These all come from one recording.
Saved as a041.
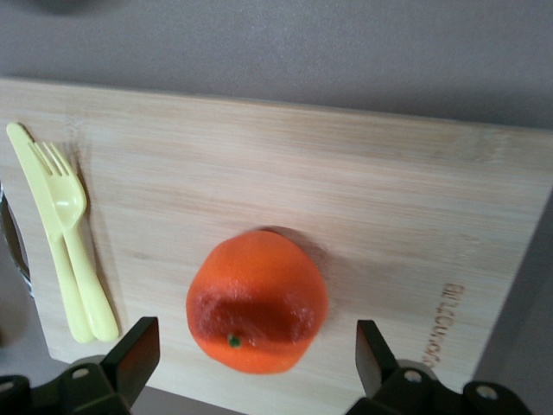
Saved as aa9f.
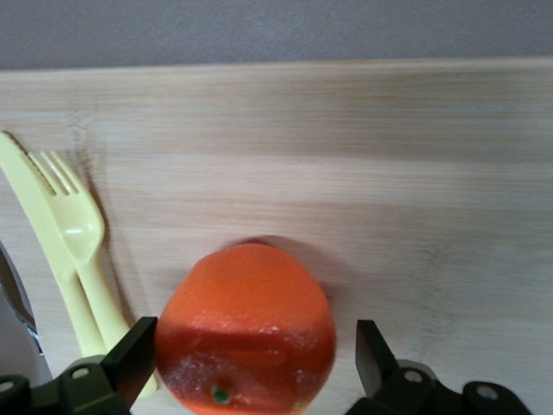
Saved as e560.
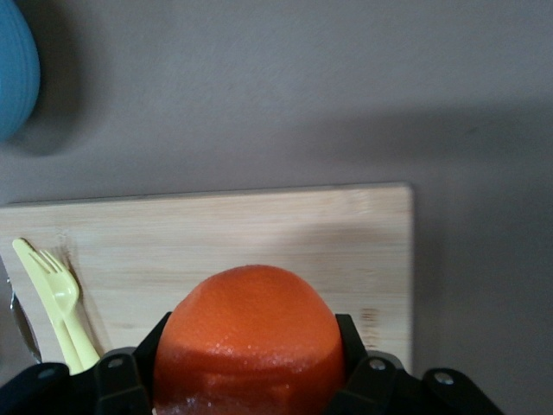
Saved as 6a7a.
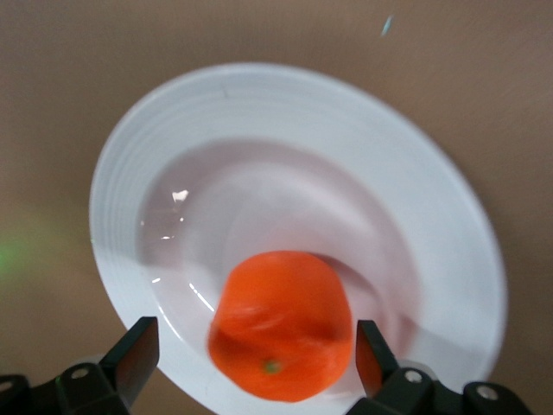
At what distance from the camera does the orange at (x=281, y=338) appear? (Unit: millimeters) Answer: 139 mm
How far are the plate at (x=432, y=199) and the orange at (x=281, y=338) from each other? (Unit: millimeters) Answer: 83 mm
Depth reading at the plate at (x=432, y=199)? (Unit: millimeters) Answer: 130 mm
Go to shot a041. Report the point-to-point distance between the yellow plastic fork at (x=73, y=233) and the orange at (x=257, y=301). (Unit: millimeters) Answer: 147 mm
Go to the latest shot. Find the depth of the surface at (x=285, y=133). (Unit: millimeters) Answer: 144 mm
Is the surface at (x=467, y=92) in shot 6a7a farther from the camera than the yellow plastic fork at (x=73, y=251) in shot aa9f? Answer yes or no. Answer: no
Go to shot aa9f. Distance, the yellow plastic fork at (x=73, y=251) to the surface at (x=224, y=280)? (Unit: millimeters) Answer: 91 mm
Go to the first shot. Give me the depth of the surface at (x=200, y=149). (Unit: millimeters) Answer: 189 mm
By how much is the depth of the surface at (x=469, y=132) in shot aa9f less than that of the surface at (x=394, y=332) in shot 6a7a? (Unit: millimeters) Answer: 44 mm
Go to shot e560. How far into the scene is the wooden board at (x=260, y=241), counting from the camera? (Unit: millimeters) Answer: 231 mm
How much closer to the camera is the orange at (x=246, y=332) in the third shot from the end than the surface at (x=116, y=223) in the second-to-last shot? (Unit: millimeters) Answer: 132 mm
